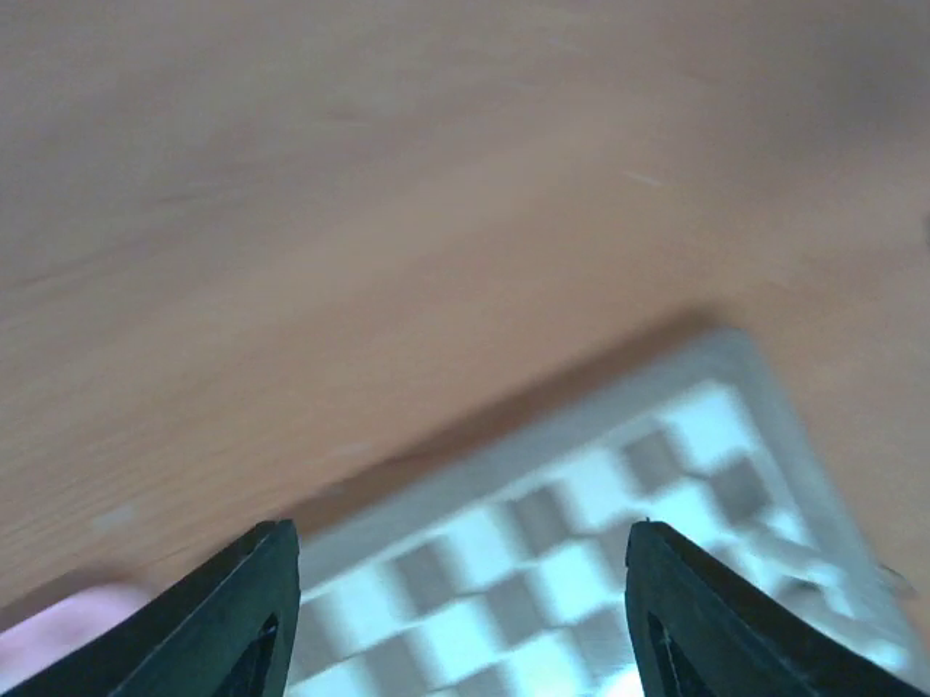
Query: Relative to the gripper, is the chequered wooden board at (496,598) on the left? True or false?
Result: False.
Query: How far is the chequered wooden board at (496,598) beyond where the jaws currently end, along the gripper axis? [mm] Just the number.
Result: 112
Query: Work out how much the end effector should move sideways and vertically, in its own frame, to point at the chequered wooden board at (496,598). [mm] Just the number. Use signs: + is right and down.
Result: [15, 137]
